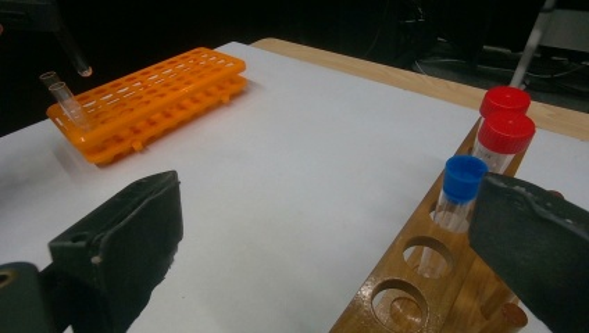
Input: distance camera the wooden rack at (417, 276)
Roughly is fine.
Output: 5 inches
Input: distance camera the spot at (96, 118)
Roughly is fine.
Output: 14 inches
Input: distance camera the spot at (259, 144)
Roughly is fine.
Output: 14 inches
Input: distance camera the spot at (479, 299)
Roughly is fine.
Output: 8 inches
